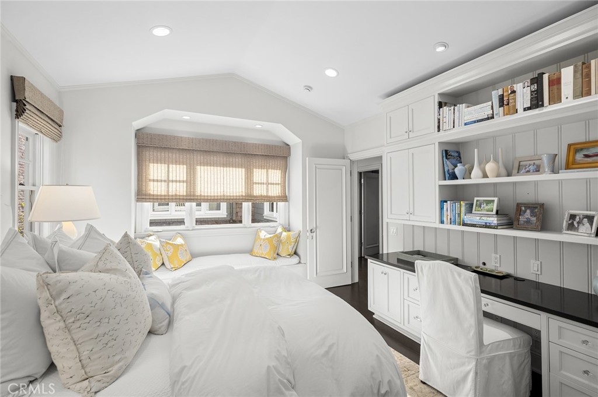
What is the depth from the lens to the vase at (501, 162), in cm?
246.2
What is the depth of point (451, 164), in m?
2.741
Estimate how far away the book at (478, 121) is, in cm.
245.0
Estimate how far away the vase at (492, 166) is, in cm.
236.8
